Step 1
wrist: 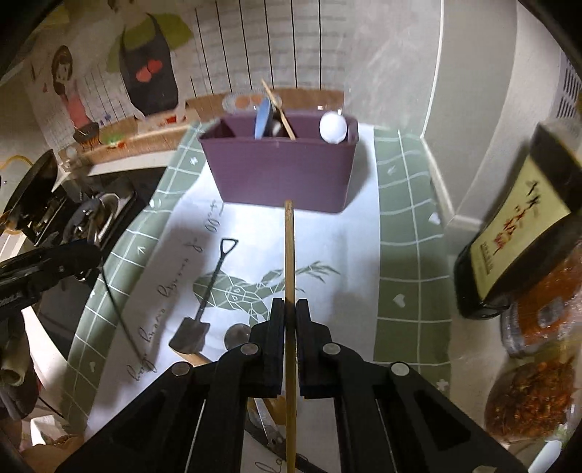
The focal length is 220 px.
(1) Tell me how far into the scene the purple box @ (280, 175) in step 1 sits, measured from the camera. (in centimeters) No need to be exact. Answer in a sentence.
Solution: The distance between the lens and the purple box @ (280, 175) in step 1 is 25 centimeters.
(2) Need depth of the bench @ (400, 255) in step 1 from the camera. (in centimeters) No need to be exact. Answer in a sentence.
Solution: Seen from the camera, the bench @ (400, 255) in step 1 lies at a depth of 24 centimeters.
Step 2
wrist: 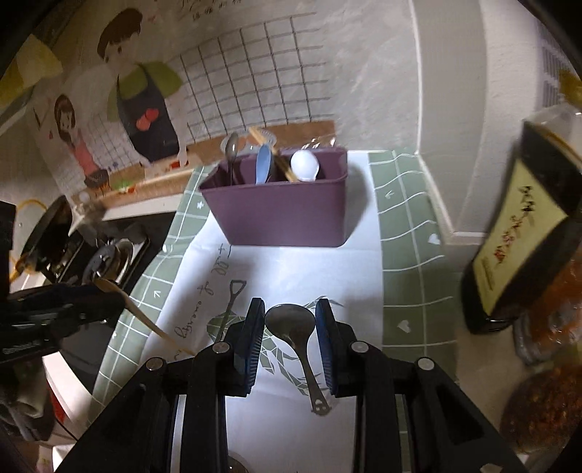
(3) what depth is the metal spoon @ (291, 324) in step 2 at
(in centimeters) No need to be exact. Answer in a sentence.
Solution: In camera coordinates, the metal spoon @ (291, 324) in step 2 has a depth of 12 centimeters.
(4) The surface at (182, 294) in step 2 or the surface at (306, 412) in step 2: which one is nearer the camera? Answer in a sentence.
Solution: When the surface at (182, 294) in step 2 and the surface at (306, 412) in step 2 are compared by distance to the camera, the closer is the surface at (306, 412) in step 2.
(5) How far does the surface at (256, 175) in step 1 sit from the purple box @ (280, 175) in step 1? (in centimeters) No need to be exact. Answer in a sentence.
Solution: The straight-line distance between the purple box @ (280, 175) in step 1 and the surface at (256, 175) in step 1 is 3 centimeters.
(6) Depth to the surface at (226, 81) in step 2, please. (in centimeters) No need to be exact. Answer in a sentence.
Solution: The surface at (226, 81) in step 2 has a depth from the camera of 29 centimeters.
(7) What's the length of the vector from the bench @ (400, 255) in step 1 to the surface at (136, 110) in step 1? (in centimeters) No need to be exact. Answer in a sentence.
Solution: In the real scene, the bench @ (400, 255) in step 1 and the surface at (136, 110) in step 1 are separated by 61 centimeters, point to point.
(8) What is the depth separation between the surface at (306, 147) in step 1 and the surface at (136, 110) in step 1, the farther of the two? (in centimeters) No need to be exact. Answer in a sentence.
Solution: Compared with the surface at (306, 147) in step 1, the surface at (136, 110) in step 1 is farther from the lens by 15 centimeters.
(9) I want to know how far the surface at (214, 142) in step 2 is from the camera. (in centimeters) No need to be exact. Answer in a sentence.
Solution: The surface at (214, 142) in step 2 has a depth from the camera of 40 centimeters.
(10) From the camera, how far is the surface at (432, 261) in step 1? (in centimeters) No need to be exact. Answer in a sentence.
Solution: Seen from the camera, the surface at (432, 261) in step 1 lies at a depth of 21 centimeters.
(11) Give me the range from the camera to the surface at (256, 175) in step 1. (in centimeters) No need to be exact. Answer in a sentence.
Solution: In camera coordinates, the surface at (256, 175) in step 1 has a depth of 26 centimeters.
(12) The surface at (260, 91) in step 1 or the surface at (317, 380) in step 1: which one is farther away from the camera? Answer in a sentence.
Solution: Of the surface at (260, 91) in step 1 and the surface at (317, 380) in step 1, the camera is farther from the surface at (260, 91) in step 1.
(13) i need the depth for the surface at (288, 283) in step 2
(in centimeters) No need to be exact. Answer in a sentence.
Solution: The distance from the camera to the surface at (288, 283) in step 2 comes out to 28 centimeters.
